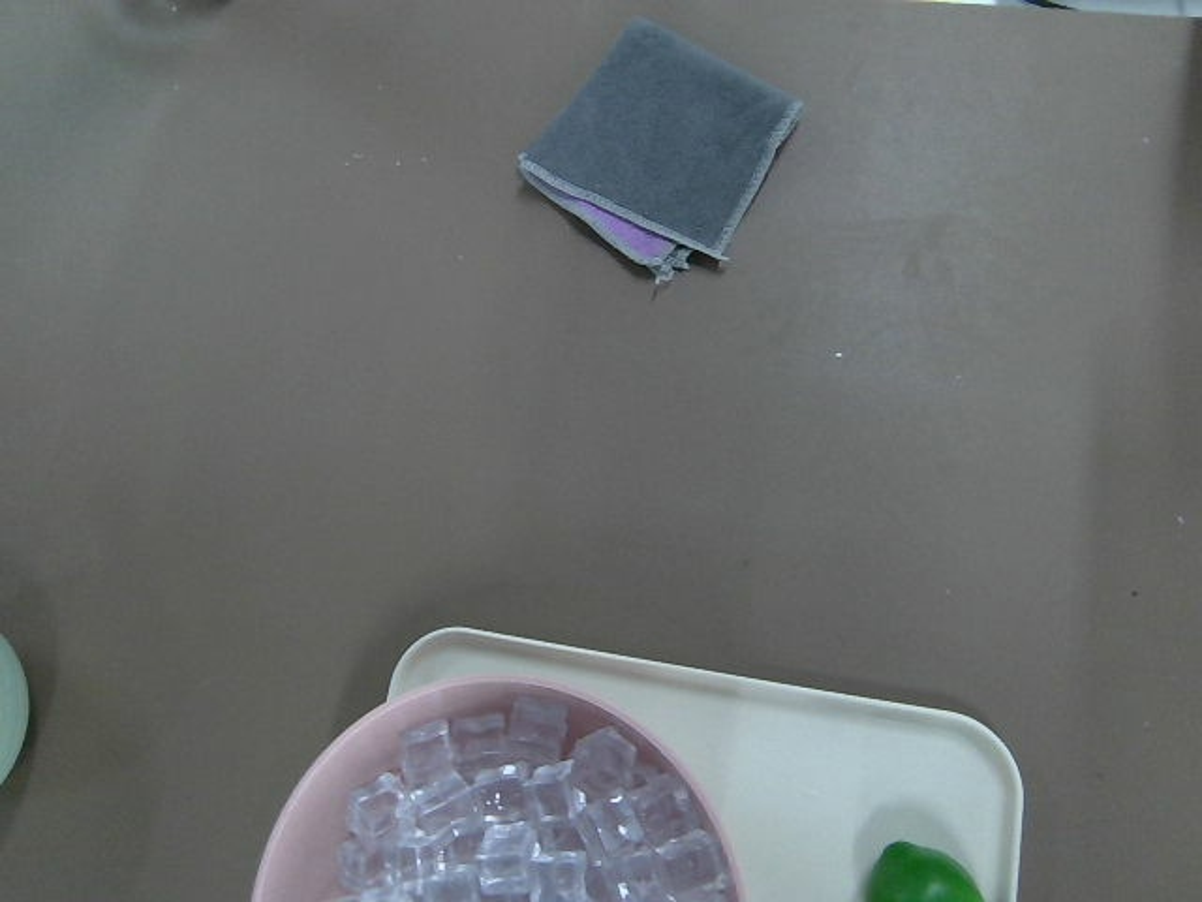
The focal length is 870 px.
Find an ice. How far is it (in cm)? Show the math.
Pixel: (603, 756)
Opposite edges: (604, 728), (604, 797)
Span in the image = 797 - 728 = 69 px
Physical span: about 2.8 cm
Distance from the camera = focal length * physical span / span in the image = 870 * 2.8 / 69 = 35.3 cm
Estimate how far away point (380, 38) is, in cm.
56.0
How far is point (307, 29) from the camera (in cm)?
57.1
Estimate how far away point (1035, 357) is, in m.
0.450
